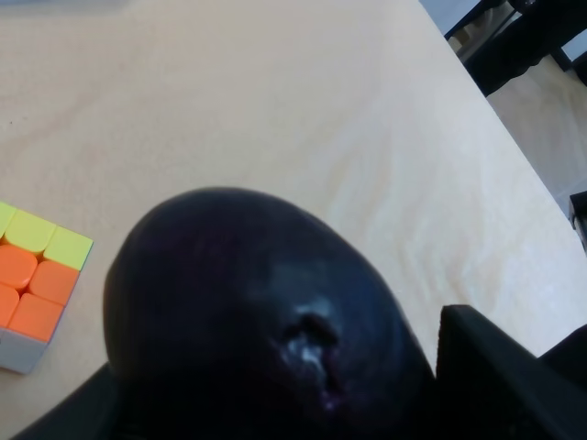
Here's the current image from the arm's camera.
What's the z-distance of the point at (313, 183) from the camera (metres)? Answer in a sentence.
The point at (313, 183) is at a depth of 0.454 metres.
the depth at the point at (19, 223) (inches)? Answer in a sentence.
From where the picture was taken, the point at (19, 223) is about 10.2 inches away.
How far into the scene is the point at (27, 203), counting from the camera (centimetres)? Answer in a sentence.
From the lens, the point at (27, 203) is about 32.4 centimetres away.
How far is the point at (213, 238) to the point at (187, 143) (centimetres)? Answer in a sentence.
A string stretched from the point at (213, 238) to the point at (187, 143) would measure 33.1 centimetres.
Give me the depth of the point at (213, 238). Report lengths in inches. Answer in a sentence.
The depth of the point at (213, 238) is 3.4 inches.
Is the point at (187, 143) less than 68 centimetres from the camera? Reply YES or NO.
YES.
